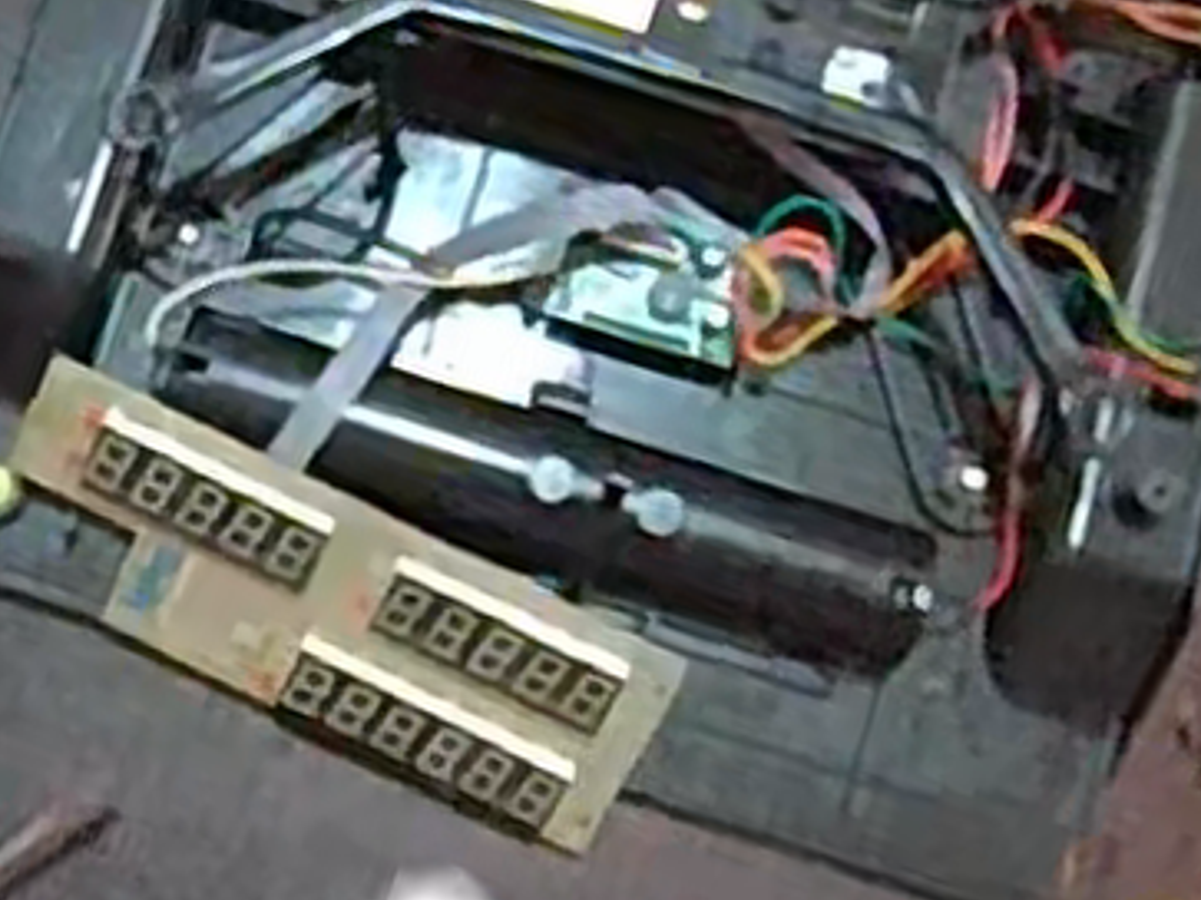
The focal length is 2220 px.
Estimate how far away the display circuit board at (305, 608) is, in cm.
58.0
